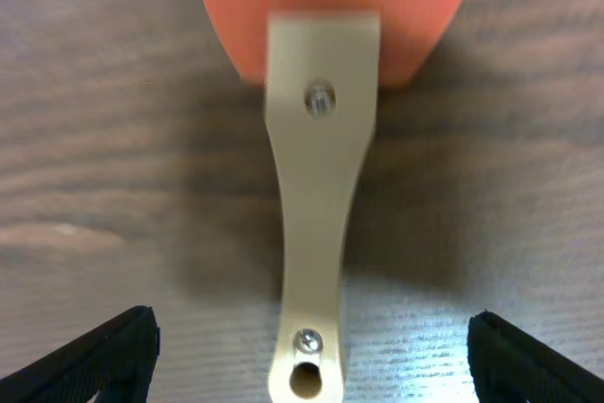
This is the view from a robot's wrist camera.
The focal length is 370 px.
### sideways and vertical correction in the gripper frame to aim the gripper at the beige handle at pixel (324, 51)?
right 0.1 in / up 2.5 in

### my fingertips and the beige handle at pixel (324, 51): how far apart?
approximately 3.1 in

